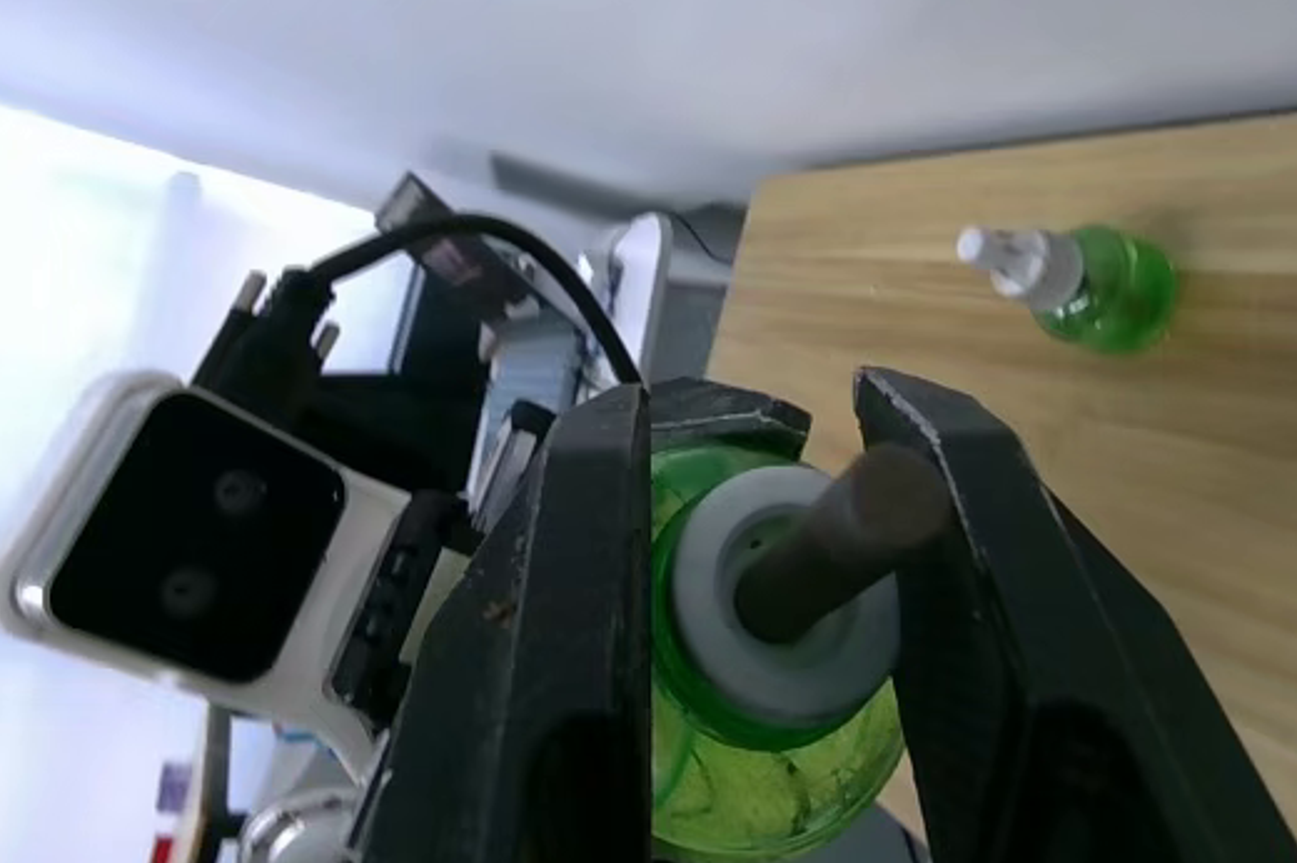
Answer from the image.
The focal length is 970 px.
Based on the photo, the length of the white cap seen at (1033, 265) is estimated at 0.038 meters.
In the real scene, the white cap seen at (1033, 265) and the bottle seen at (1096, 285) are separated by 0.033 meters, point to point.
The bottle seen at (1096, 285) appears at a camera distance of 0.357 meters.
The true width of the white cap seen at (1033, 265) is 0.025 meters.
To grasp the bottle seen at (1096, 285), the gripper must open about 0.041 meters.
